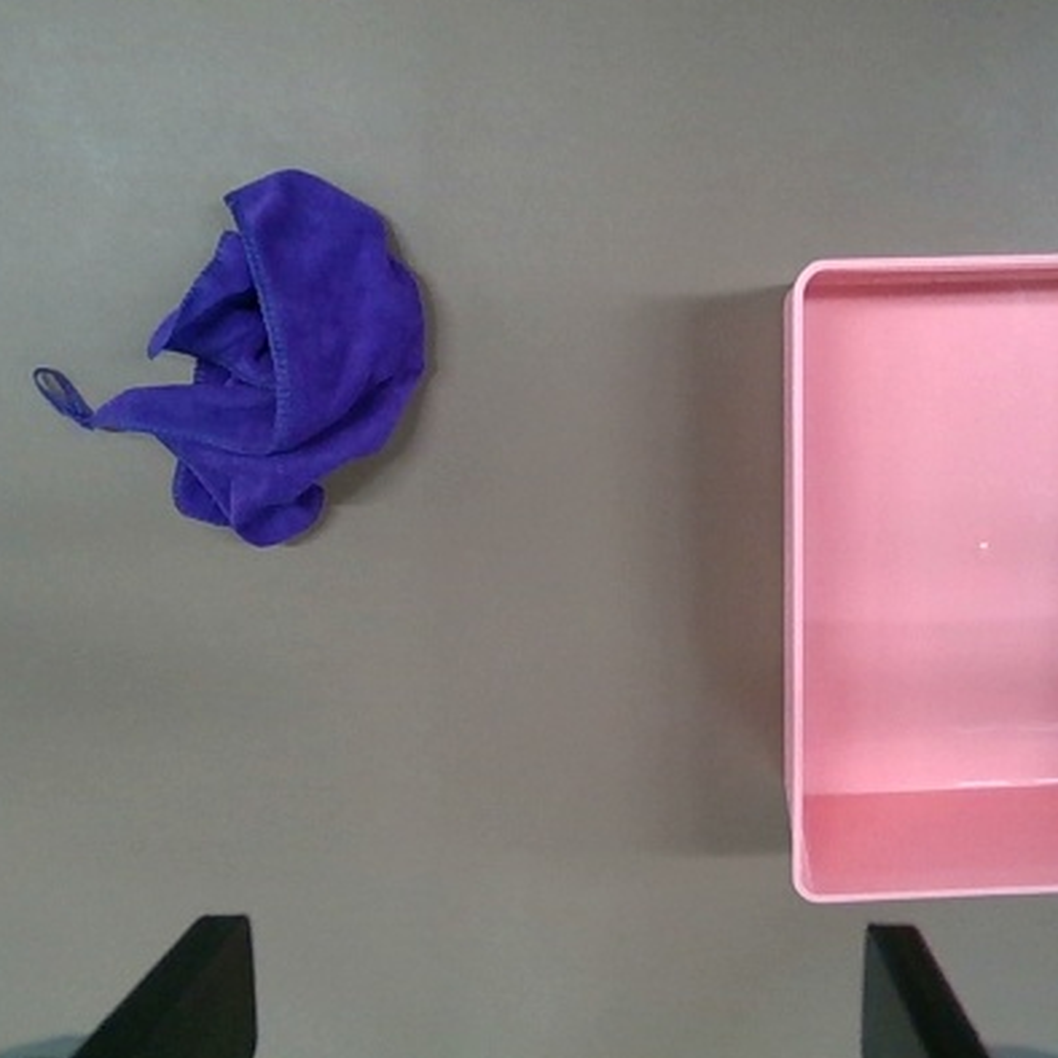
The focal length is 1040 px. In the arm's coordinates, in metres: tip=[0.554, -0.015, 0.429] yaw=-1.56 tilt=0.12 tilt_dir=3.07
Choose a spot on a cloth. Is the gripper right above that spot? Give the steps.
Cloth: at (283, 363)
Going straight down, the gripper lands at: (617, 493)
Error right in the image ≈ -0.162 m
Error up in the image ≈ 0.077 m
Image right, in the arm's axes = (cos(yaw), sin(yaw)) = (cos(-1.56), sin(-1.56)) = (0.011, -1.000)
Image up, in the arm's axes = (-sin(yaw), cos(yaw)) = (1.000, 0.011)
Move = error right × image right + error up × image up = -0.162 × (0.011, -1.000) + 0.077 × (1.000, 0.011) = (0.075, 0.163) m
Goal = tip + move = (0.554, -0.015) + (0.075, 0.163) = (0.629, 0.148) m
Length of the move = √(0.075² + 0.163²) = 0.179 m
Lined up (within 0.02 m)? 0.179 ≥ 0.02, so no
